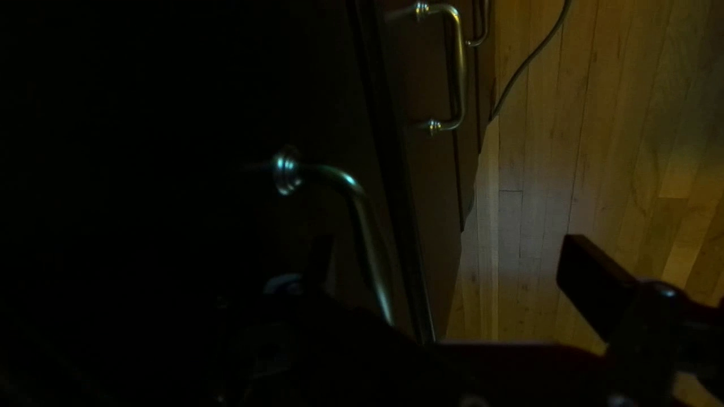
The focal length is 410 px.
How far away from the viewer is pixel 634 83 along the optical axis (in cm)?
88.7

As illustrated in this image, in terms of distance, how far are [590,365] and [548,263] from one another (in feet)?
4.26

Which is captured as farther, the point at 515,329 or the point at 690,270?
the point at 515,329

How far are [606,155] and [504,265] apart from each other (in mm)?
474

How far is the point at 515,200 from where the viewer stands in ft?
3.83

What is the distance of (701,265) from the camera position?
1.11 meters

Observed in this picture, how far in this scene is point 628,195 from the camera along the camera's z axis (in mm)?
1047

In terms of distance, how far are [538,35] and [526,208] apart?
1.555ft

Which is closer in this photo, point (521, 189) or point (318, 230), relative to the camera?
point (318, 230)

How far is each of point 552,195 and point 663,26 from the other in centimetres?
45.3

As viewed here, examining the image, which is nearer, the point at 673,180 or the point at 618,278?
the point at 618,278

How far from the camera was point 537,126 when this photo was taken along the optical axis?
101.5cm

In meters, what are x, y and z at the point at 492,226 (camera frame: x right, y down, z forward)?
(0.383, 0.064, 1.249)

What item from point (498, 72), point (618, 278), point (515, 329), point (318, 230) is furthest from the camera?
point (515, 329)

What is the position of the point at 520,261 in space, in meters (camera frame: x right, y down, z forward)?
(0.487, 0.176, 1.300)

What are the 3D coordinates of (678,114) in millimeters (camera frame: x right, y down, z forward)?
(675, -196, 895)

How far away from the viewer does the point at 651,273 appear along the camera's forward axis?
1.17 metres

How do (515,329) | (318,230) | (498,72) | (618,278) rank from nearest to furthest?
(618,278) → (318,230) → (498,72) → (515,329)

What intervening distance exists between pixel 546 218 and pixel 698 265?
40.3 cm

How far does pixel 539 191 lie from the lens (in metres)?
1.12

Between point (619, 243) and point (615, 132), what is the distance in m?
0.35

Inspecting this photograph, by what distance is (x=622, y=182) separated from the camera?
3.381 feet

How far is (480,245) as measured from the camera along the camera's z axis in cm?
130.9
